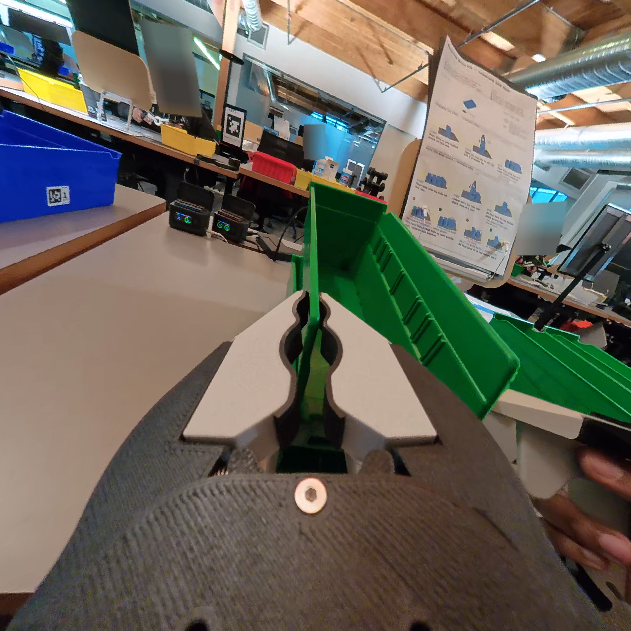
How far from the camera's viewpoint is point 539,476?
16.5 centimetres

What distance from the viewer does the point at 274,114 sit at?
151.26 inches

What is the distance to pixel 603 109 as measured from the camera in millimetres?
4742

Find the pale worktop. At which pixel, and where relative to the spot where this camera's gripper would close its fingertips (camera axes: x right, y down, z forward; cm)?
(119, 324), offset (-21.9, 2.5, 14.4)

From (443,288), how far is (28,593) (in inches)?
11.39

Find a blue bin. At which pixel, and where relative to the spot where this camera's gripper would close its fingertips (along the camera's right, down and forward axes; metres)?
[51,171], offset (-0.401, -0.205, 0.249)

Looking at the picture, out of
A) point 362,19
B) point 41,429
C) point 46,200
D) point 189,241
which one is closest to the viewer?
point 41,429

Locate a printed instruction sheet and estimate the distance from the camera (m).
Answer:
(474,164), 0.560 m

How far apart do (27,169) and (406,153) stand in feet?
2.02

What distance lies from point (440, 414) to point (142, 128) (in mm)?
2598

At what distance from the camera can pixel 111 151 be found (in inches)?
20.37

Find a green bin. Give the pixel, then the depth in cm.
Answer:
(403,307), 23.4 cm

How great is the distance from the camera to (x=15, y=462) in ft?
0.56

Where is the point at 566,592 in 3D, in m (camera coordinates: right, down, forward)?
(0.040, 0.045, 0.043)

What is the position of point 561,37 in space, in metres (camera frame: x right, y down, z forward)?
(3.185, -3.602, 3.432)

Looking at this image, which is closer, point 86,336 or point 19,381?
point 19,381

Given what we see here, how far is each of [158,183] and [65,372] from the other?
7.285 feet

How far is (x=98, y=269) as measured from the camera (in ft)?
1.20

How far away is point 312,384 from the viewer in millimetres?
197

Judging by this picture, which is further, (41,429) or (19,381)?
(19,381)

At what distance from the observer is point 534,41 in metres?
3.45
